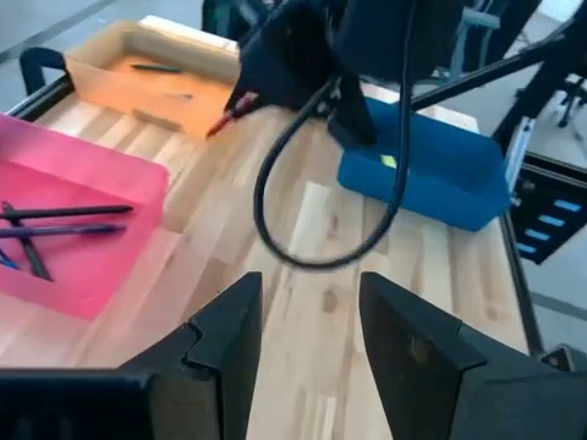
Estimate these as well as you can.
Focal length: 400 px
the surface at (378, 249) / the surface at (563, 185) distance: 45.8 centimeters
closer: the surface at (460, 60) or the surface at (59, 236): the surface at (59, 236)
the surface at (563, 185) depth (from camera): 76.0 centimeters
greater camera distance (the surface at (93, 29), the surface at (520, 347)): the surface at (93, 29)
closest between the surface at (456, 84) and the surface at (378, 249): the surface at (378, 249)
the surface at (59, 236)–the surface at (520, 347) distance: 56.8 centimeters
